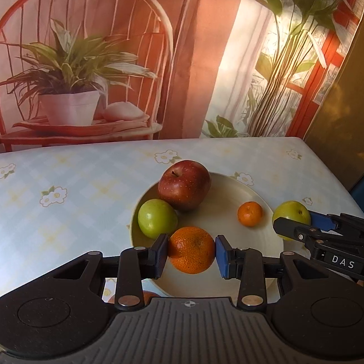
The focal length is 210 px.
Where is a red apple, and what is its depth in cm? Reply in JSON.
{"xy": [185, 185], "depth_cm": 24.5}
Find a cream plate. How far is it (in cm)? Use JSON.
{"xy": [223, 196], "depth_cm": 30.9}
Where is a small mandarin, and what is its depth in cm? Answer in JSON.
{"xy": [250, 213], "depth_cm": 26.8}
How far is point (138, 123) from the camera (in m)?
0.456
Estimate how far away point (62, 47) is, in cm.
26.9
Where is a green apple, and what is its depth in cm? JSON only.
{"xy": [157, 218], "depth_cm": 22.5}
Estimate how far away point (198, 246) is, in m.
0.136
